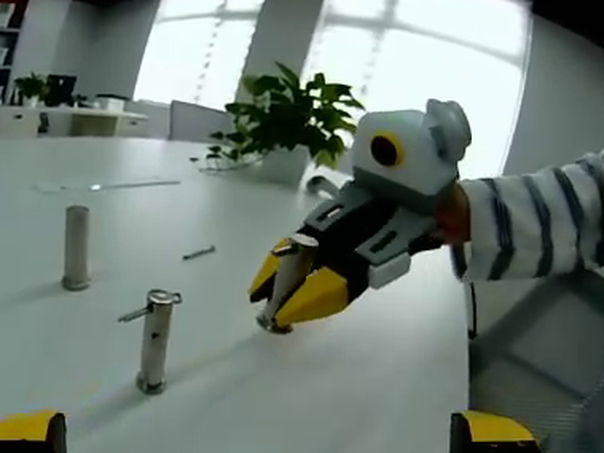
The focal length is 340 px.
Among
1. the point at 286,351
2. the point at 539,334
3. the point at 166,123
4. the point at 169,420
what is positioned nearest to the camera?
the point at 169,420

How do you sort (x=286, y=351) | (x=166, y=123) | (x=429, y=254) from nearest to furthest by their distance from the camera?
1. (x=286, y=351)
2. (x=429, y=254)
3. (x=166, y=123)

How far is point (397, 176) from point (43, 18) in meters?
5.734

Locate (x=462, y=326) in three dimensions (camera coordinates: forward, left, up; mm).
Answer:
(411, -223, -126)

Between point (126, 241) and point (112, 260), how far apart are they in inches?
2.01

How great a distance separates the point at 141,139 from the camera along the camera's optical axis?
1134mm

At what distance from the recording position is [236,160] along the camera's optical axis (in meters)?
0.818

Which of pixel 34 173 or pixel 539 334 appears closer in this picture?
pixel 539 334

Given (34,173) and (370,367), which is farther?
(34,173)

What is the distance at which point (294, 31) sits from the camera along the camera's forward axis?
2.702 meters

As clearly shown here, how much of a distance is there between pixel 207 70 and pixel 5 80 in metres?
3.038

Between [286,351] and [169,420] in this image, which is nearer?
[169,420]

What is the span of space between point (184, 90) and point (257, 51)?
1.084 metres

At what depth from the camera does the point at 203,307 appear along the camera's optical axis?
0.264m

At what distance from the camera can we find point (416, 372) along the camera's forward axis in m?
0.271

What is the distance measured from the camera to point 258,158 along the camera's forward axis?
967 millimetres

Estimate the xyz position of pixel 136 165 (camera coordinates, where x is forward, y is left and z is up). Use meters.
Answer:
(0.706, 0.374, 0.151)

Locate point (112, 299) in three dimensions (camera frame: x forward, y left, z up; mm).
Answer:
(229, 147, -54)

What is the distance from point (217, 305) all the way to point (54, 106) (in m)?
3.670

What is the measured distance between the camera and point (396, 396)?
0.760 ft

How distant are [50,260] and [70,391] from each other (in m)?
0.159

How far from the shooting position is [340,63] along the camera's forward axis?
2.626 metres

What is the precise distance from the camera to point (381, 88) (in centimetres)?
251.2
